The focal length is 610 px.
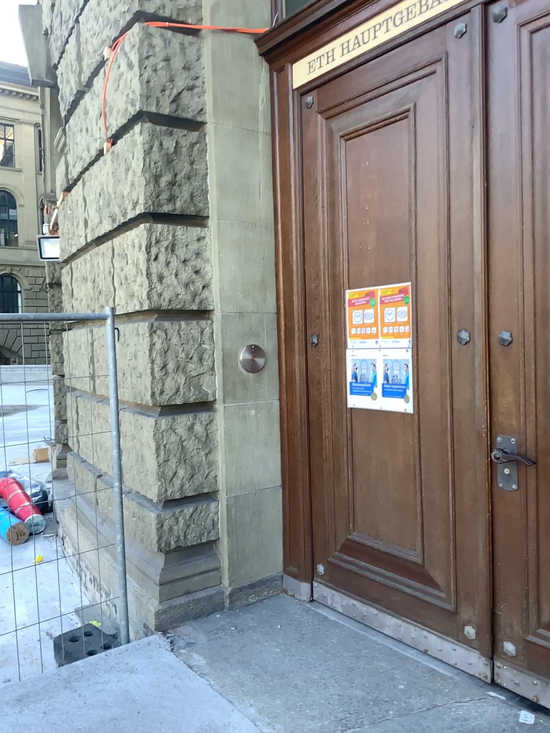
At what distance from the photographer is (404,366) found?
9.31 ft

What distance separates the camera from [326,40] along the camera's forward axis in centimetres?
311

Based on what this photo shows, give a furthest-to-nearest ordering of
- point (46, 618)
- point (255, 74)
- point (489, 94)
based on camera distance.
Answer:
point (46, 618)
point (255, 74)
point (489, 94)

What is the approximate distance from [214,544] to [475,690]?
149 centimetres

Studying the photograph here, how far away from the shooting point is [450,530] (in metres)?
2.68

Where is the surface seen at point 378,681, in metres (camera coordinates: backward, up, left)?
(-2.59, -1.38, -0.45)

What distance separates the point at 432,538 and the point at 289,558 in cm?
110

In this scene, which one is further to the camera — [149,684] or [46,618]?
[46,618]

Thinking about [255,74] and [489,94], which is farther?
[255,74]

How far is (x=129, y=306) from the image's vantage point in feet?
11.4

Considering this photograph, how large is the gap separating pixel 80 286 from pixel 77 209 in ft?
2.02

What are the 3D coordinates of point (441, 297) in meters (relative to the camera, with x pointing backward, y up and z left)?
(-2.65, 0.27, -0.73)

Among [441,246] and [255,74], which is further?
[255,74]

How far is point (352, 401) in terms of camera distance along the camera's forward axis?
10.3 feet

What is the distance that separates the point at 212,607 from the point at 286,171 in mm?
2452

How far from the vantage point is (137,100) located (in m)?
3.18

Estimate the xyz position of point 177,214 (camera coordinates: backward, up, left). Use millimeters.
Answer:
(-3209, 760, 509)

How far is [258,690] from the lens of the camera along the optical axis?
2.56m

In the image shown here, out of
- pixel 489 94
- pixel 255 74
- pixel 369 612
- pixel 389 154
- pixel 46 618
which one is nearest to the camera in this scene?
pixel 489 94

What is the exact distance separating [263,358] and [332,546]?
1.10 meters

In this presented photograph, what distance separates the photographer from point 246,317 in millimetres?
3412

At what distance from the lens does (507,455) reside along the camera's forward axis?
2.44 metres

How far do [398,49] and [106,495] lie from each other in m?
3.02
